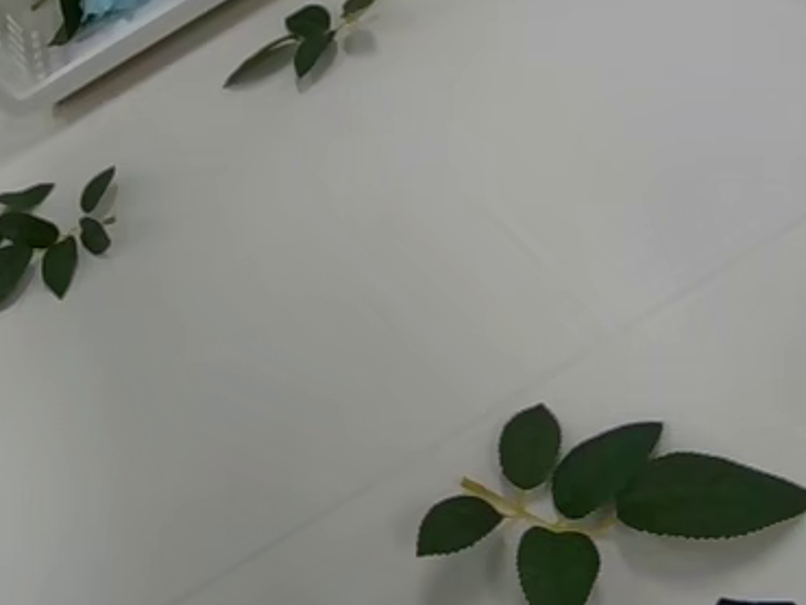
If the image is revealed gradually from the bottom up, which of the large serrated green leaf at (595, 473) or the leaf sprig at (556, 569) appears last?
the large serrated green leaf
If this photo were placed immediately to the left of another photo, would the large serrated green leaf at (595, 473) be closer to the join than to this photo's outer edge?
yes
Which edge of the image, right or left, should be trimmed inward to remove the broad dark leaf at (680, 492) while keeping the leaf sprig at (556, 569)?
right
A hand sweeping in sideways from the left side of the frame would come level with which one first, the broad dark leaf at (680, 492) or the leaf sprig at (556, 569)?
the leaf sprig
If a horizontal line sweeps down the photo from its top edge, which would it touch first, the leaf sprig at (556, 569) or the large serrated green leaf at (595, 473)?
the large serrated green leaf
